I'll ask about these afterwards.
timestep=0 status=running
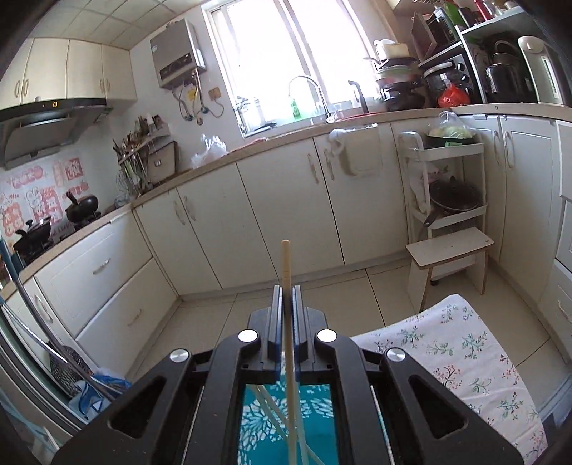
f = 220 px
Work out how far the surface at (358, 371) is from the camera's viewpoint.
The surface at (358, 371) sits about 6.2 cm away.
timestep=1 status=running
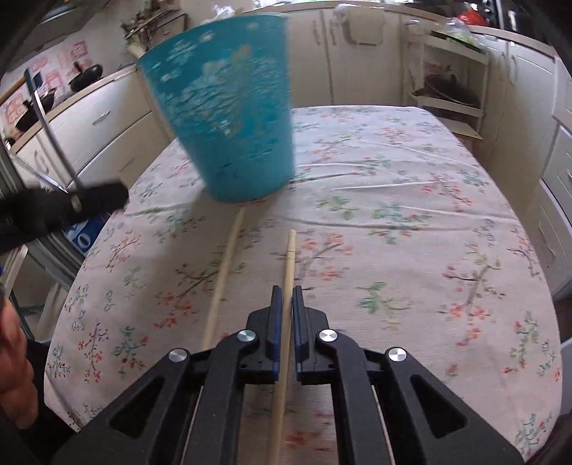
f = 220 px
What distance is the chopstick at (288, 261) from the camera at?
It's 15.1 cm away.
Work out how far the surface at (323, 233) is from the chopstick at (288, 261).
About 3.5 cm apart.
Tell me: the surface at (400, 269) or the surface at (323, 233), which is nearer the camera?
Pretty sure it's the surface at (400, 269).
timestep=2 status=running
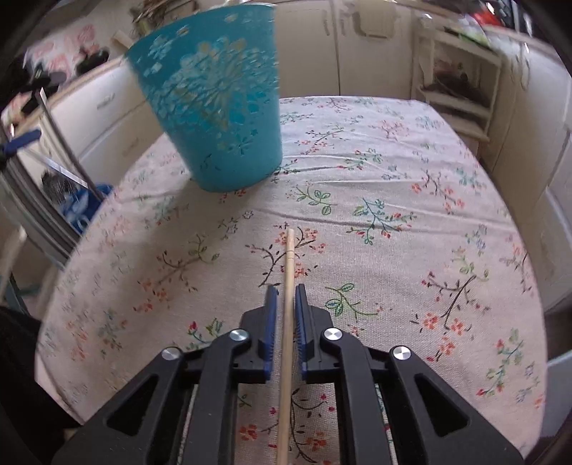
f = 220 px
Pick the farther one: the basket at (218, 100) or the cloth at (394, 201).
It's the cloth.
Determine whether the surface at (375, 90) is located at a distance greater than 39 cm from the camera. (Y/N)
Y.
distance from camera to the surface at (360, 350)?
Maybe 6.9 cm.
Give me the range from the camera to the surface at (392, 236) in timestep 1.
Approximately 15.2 cm.
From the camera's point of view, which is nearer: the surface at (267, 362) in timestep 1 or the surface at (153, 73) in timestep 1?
Closer: the surface at (267, 362) in timestep 1
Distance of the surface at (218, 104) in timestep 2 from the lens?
The depth is 13.0 cm.
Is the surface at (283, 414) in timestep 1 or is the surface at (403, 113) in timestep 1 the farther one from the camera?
The surface at (403, 113) in timestep 1, by depth.
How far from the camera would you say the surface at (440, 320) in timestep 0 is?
Roughly 28.0 cm.
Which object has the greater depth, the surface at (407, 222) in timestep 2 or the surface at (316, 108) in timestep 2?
My answer is the surface at (316, 108) in timestep 2.
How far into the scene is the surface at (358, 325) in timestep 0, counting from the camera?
I'd estimate 85.7 cm.
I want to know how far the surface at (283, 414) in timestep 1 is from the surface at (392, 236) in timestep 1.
Around 13.9 cm.
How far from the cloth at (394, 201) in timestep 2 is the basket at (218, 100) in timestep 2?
The distance is about 15.5 cm.
